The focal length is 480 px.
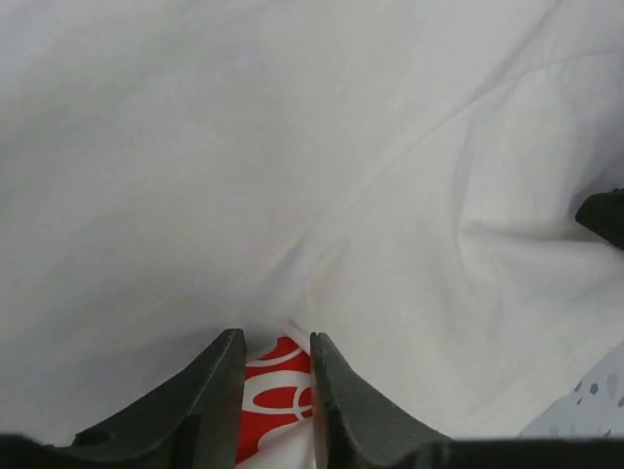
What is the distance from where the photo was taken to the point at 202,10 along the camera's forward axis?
0.140 m

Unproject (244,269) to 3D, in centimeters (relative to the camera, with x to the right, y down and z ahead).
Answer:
(-2.3, 1.2, 15.9)

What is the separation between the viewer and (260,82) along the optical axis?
153 millimetres

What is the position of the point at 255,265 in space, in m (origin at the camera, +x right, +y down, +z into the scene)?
(-0.019, 0.011, 0.161)

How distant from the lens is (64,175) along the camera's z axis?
12.8 cm

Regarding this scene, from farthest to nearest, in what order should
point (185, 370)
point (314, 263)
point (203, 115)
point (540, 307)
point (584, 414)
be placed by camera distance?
1. point (584, 414)
2. point (540, 307)
3. point (314, 263)
4. point (203, 115)
5. point (185, 370)

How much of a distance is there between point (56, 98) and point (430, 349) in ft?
0.567

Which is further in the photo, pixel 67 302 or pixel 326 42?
pixel 326 42

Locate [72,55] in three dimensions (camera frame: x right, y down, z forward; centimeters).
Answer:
(-6.3, -4.7, 12.5)

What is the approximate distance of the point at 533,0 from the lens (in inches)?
8.40

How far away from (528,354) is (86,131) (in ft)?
0.770

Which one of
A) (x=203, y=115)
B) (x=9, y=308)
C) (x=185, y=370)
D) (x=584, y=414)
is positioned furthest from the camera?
(x=584, y=414)

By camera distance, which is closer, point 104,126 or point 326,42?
point 104,126

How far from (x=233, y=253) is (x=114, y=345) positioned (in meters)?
0.046

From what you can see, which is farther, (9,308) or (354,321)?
(354,321)

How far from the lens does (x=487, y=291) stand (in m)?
0.227

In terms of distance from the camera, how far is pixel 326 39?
16.3 centimetres

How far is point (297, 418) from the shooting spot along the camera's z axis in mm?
177

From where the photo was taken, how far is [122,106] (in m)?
0.133

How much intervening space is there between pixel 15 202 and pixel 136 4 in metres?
0.062

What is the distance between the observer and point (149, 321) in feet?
0.475

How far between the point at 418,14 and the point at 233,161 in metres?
0.092

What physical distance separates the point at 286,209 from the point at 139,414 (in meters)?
0.095
